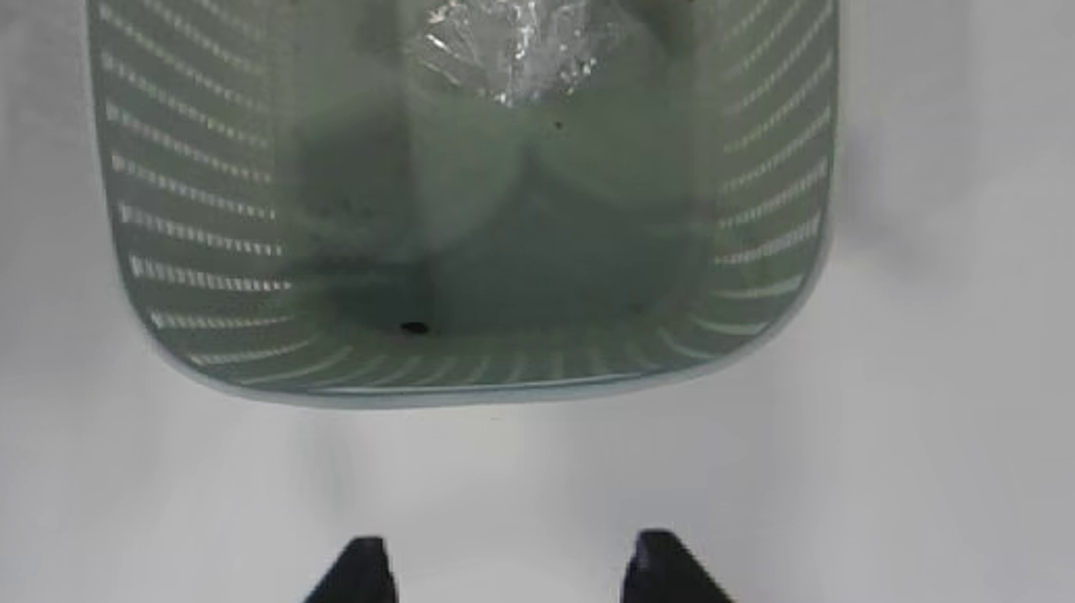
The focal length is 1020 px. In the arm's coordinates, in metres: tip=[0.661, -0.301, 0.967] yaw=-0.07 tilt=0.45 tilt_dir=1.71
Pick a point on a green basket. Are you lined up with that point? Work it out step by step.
Green basket: pixel (348, 231)
Spot straight below the gripper: (550, 444)
Error right in the image ≈ -0.058 m
Error up in the image ≈ 0.062 m
Image right, in the arm's axes = (cos(yaw), sin(yaw)) = (cos(-0.07), sin(-0.07)) = (0.998, -0.070)
Image up, in the arm's axes = (-sin(yaw), cos(yaw)) = (0.070, 0.998)
Move = error right × image right + error up × image up = -0.058 × (0.998, -0.070) + 0.062 × (0.070, 0.998) = (-0.054, 0.066) m
Target = tip + move = (0.661, -0.301) + (-0.054, 0.066) = (0.607, -0.235) m
Length of the move = √((-0.054)² + 0.066²) = 0.085 m
Lined up (within 0.02 m)? 0.085 ≥ 0.02, so no
